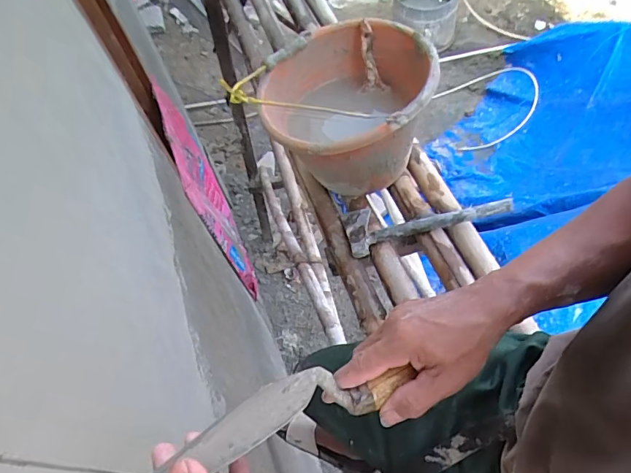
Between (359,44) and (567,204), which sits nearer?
(359,44)

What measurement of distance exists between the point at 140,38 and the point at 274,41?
3.633 feet

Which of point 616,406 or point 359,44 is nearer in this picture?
point 616,406

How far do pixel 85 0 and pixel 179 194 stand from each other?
60.6 centimetres

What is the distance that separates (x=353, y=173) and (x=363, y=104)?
0.167 m

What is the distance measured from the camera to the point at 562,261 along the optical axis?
329 mm

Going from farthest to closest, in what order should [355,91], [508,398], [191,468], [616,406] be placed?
[355,91] → [508,398] → [616,406] → [191,468]

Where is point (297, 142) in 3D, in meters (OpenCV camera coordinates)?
(-0.024, -0.133, 0.630)

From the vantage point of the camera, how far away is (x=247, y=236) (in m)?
2.669

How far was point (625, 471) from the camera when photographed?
10.15 inches

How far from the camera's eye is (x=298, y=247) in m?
1.563

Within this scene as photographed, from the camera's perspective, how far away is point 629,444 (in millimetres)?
261

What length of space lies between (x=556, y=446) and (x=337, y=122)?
440 mm

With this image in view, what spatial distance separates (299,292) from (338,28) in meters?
1.826

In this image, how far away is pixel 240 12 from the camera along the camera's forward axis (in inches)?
43.09

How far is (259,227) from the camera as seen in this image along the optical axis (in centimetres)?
278.2

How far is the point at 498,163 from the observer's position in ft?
8.870

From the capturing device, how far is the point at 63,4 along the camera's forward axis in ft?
2.551

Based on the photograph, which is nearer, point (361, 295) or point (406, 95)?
point (361, 295)

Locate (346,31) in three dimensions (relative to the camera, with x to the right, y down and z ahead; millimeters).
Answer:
(52, -332, 718)

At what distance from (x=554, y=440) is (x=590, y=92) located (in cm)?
266.9

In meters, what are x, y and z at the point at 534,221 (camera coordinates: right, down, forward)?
(0.931, -0.063, 1.790)

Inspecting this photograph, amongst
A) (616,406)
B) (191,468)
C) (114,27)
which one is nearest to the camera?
(191,468)
